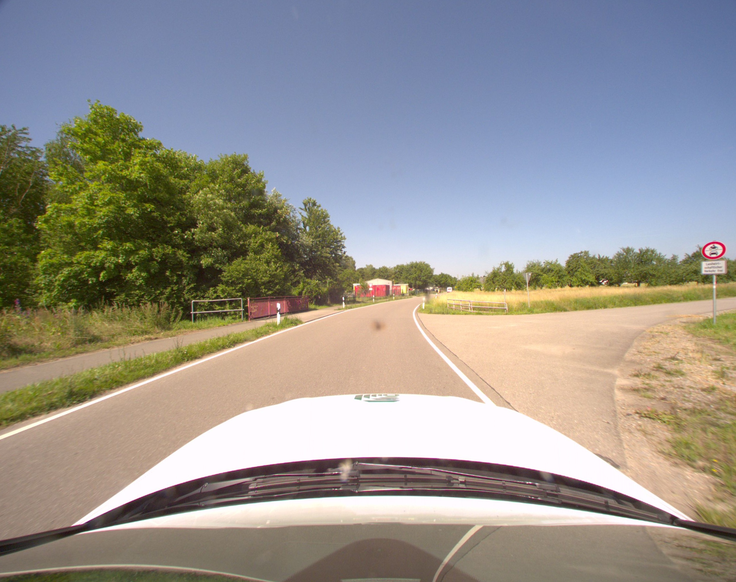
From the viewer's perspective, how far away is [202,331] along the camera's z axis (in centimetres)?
1091

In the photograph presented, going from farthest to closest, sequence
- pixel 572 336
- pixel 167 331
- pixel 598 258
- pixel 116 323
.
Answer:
1. pixel 598 258
2. pixel 167 331
3. pixel 116 323
4. pixel 572 336

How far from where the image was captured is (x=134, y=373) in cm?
502

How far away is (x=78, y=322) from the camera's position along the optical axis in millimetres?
7920

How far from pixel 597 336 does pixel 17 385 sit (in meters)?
13.4

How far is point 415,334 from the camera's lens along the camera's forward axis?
31.8ft

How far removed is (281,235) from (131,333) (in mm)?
20266

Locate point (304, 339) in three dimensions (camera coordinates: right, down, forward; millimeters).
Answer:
(-2249, 1606, 8997)

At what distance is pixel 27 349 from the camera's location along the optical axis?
6.75 m

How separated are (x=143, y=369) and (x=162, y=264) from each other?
13.6 m

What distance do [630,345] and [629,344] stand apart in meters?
0.18

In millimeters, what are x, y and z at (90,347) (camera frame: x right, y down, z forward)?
(-7858, 1585, 7657)

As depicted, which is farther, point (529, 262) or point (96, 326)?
point (529, 262)

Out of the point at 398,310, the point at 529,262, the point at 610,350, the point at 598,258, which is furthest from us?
the point at 529,262

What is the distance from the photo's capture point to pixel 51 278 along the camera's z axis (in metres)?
12.9

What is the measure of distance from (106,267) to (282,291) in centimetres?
931

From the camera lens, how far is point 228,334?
928 cm

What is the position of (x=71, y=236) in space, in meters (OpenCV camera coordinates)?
(-15.71, -2.74, 14.34)

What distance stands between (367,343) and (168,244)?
1536cm

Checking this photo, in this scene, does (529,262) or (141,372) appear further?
(529,262)

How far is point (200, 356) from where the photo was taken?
670 centimetres

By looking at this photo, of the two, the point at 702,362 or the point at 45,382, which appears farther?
the point at 702,362

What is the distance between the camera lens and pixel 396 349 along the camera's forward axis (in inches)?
282
